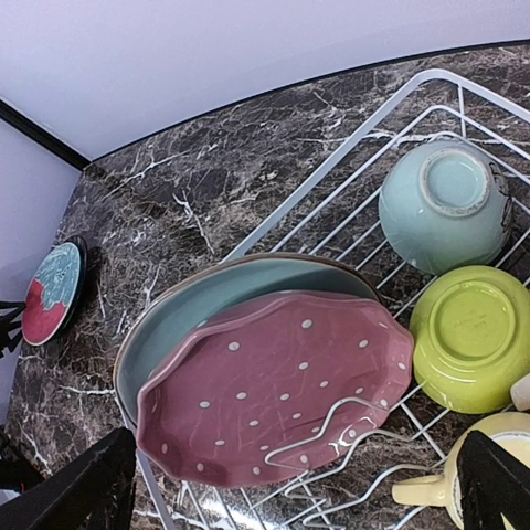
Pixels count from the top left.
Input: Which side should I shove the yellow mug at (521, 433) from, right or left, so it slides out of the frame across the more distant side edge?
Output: right
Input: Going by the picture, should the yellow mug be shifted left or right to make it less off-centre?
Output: left
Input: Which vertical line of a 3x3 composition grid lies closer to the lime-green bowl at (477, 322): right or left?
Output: right
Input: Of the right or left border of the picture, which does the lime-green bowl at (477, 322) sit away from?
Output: left
